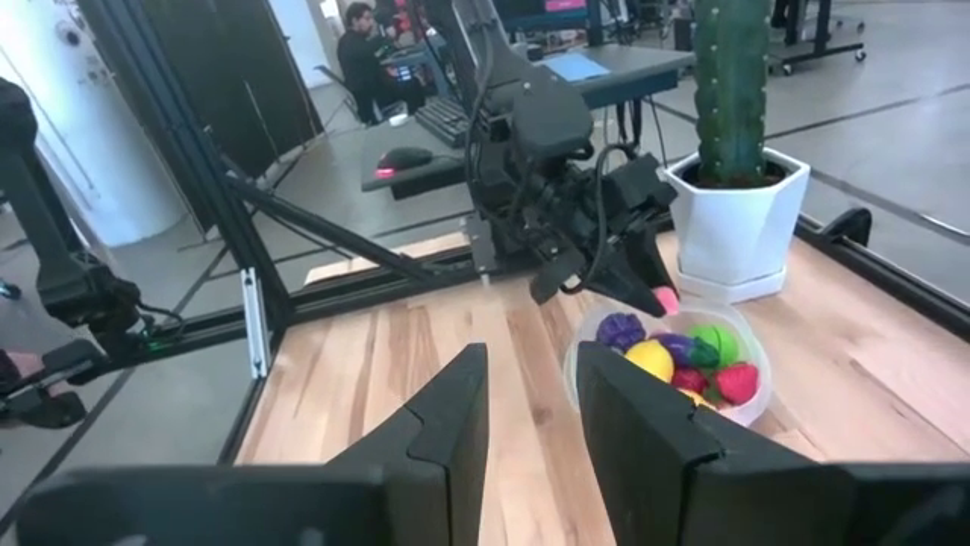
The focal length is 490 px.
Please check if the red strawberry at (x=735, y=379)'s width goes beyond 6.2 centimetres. No
